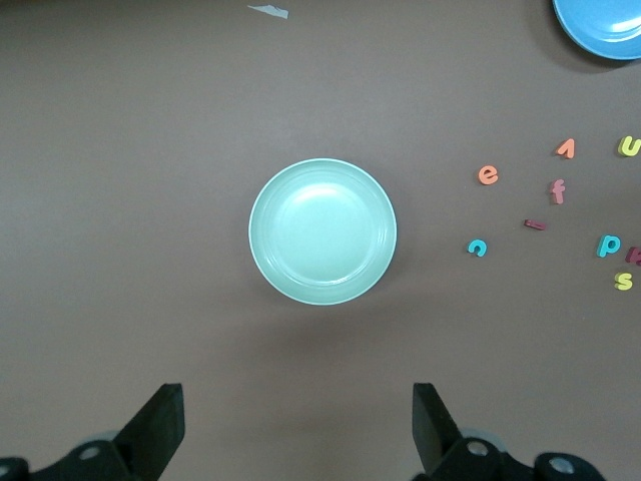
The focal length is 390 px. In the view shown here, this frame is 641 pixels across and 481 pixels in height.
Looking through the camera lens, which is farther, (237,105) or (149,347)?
(149,347)

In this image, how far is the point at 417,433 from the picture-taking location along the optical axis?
0.142m

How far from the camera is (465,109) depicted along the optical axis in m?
0.521

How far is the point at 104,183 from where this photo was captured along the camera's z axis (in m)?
0.536

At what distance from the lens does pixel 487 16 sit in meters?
0.506

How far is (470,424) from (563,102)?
477 mm

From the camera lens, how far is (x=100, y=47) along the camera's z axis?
0.512m

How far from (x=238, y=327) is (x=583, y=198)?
51.8cm

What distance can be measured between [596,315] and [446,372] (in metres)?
0.231

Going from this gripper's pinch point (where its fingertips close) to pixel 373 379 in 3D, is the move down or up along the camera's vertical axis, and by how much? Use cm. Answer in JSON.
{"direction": "down", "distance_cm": 13.6}

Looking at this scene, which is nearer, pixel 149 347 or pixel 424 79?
pixel 424 79

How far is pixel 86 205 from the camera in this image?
0.540m

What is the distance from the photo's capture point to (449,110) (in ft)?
1.709

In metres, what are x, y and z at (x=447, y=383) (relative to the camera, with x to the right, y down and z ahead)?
(0.183, 0.204, 0.571)

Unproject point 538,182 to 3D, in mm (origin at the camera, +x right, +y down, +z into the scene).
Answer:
(297, -86, 533)

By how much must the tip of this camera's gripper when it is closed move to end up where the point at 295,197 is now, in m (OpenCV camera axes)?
(-0.027, -0.126, 0.367)

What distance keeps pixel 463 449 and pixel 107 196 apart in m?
0.564

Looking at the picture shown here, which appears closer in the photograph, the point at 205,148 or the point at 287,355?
the point at 205,148

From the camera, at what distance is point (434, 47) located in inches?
20.11

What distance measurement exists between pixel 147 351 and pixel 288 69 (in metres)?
0.447

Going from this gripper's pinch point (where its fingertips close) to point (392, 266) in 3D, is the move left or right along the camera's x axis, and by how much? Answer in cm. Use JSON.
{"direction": "right", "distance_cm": 10.7}

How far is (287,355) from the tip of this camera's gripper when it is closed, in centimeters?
41.6

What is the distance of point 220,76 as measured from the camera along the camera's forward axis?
1.694 feet

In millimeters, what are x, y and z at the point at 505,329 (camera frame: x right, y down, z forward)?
(263, 122, 560)

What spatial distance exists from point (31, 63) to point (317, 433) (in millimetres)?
654
